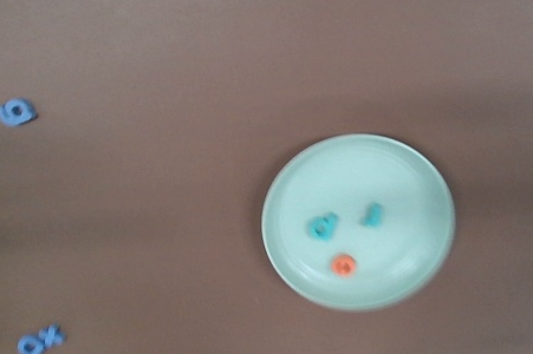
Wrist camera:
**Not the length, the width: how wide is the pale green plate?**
0.199 m.

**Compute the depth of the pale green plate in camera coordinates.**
0.479 m.

